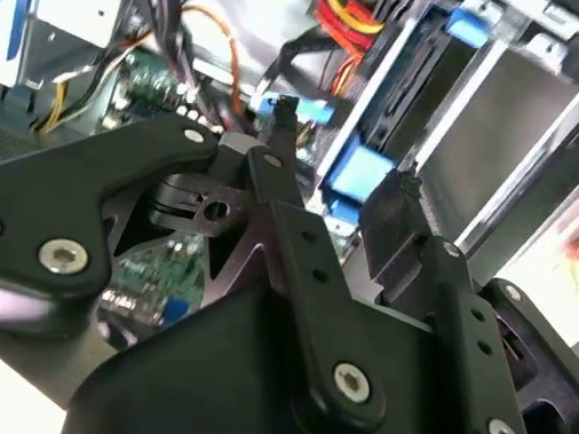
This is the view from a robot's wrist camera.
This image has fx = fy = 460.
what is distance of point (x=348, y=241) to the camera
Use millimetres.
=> Close to 417 millimetres.
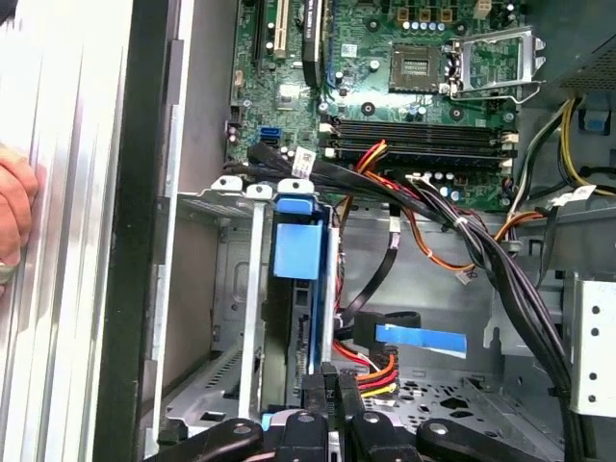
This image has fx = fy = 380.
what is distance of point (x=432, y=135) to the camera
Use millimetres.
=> Close to 321 millimetres.
